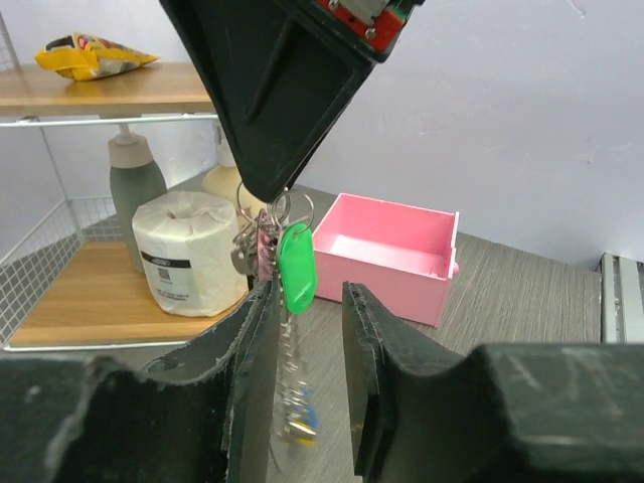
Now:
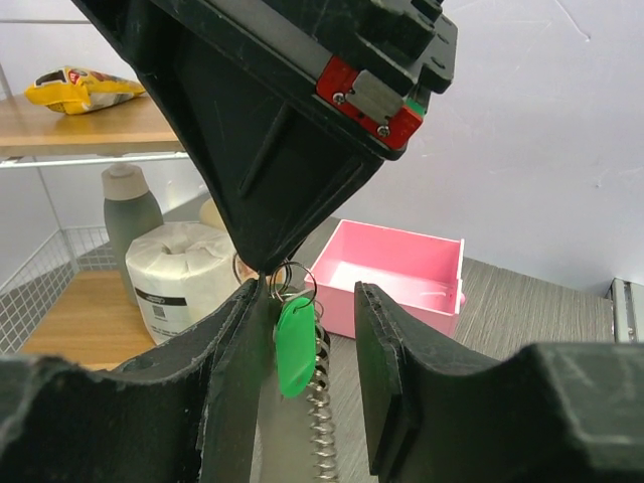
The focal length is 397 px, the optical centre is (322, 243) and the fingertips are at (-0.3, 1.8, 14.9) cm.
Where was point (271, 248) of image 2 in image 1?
[272, 173]
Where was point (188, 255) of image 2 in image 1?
[192, 219]
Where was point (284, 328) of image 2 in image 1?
[285, 254]
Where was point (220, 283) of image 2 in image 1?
[224, 246]
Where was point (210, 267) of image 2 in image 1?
[214, 230]
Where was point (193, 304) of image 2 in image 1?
[197, 266]
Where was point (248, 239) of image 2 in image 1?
[252, 165]
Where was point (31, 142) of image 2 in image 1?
[41, 102]
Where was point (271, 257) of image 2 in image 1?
[272, 182]
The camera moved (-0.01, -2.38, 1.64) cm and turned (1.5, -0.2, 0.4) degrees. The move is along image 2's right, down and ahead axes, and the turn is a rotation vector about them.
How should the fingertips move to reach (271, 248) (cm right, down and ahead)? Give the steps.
In image 1: (272, 173)
Lens distortion: small
With the camera's turn undone = (272, 173) rotated by (-1.5, 0.2, -0.4) degrees = (273, 184)
Disparity in y = 184 − 248 = -64 px
Pixels from centre = 184 − 243 = -59 px
Depth = (focal length × move down − pixels from centre × move ahead) ÷ disparity = (397 × (-2.38) − (-59) × 1.64) ÷ (-64) = (-944.86 − (-96.76)) ÷ (-64) = -848.1 ÷ (-64) = 13.3 cm
Right of the camera = (x − centre x) × depth ÷ focal length = (271 − 322) × 13.3 ÷ 397 = -1.7 cm
Down from the camera = (y − centre y) × depth ÷ focal length = (248 − 243) × 13.3 ÷ 397 = 0.2 cm
From the fingertips = (right, down, depth) − fingertips = (-1.7, 0.2, 13.3) − (-0.3, 1.8, 14.9) = (-1.4, -1.6, -1.6) cm
Between the fingers? no
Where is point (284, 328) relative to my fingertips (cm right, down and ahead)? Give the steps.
In image 1: (285, 254)
Lens distortion: small
With the camera's turn undone = (285, 254) rotated by (-1.5, 0.2, -0.4) degrees = (286, 265)
Disparity in y = 265 − 328 = -63 px
Pixels from centre = 265 − 243 = 22 px
Depth = (focal length × move down − pixels from centre × move ahead) ÷ disparity = (397 × (-2.38) − 22 × 1.64) ÷ (-63) = (-944.86 − 36.08) ÷ (-63) = -980.94 ÷ (-63) = 15.6 cm
Right of the camera = (x − centre x) × depth ÷ focal length = (284 − 322) × 15.6 ÷ 397 = -1.5 cm
Down from the camera = (y − centre y) × depth ÷ focal length = (328 − 243) × 15.6 ÷ 397 = 3.3 cm
From the fingertips = (right, down, depth) − fingertips = (-1.5, 3.3, 15.6) − (-0.3, 1.8, 14.9) = (-1.2, 1.5, 0.7) cm
Between the fingers? maybe
